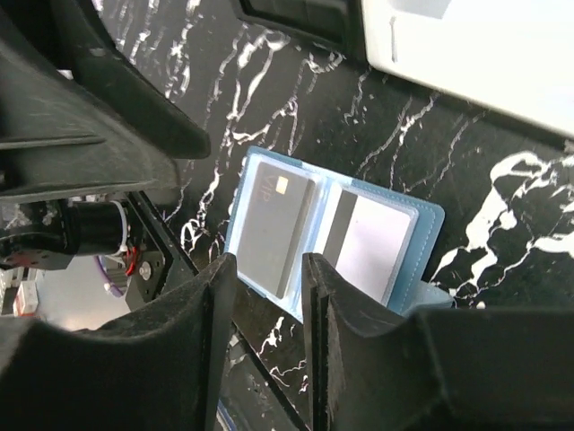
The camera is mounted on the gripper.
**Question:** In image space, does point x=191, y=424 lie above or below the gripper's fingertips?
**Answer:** In the image, point x=191, y=424 is below the gripper's fingertips.

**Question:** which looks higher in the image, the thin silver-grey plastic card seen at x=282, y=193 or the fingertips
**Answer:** In the image, the thin silver-grey plastic card seen at x=282, y=193 appears higher than the fingertips.

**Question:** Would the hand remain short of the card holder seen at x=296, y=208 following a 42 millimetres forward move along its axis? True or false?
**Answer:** True.

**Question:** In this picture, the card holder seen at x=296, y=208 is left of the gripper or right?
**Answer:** right

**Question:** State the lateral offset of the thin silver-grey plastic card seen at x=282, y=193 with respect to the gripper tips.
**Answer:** 6 millimetres right to line up with the thin silver-grey plastic card seen at x=282, y=193.

